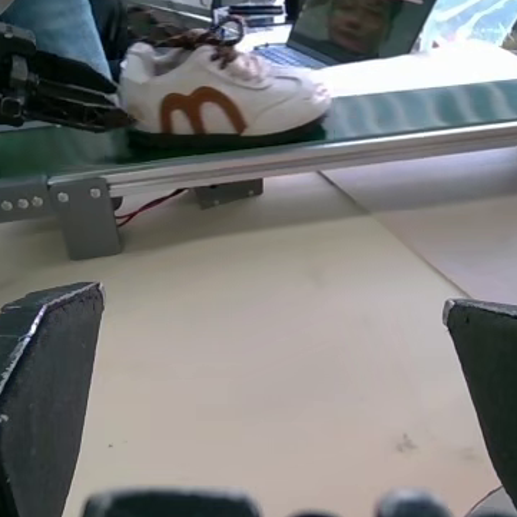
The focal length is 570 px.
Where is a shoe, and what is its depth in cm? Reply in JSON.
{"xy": [192, 92], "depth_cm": 38.9}
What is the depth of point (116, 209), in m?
0.412
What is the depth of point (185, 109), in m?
0.395
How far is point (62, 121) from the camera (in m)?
0.403
